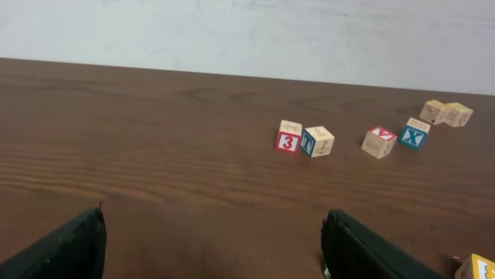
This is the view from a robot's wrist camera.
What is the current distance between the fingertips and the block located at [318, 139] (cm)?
That's about 32.1cm.
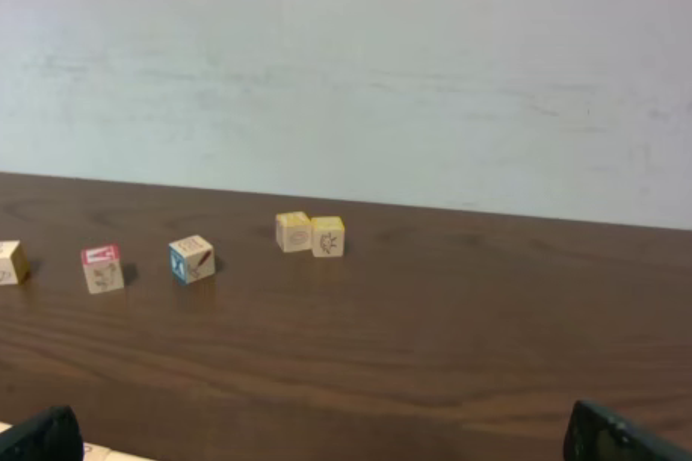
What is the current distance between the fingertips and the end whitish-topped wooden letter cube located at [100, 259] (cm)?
That's about 36.9cm.
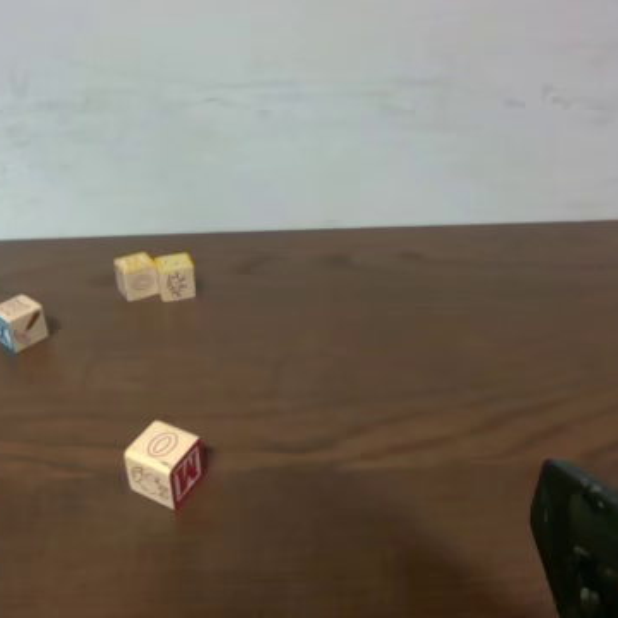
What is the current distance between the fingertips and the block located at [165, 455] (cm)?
That's about 20.4cm.
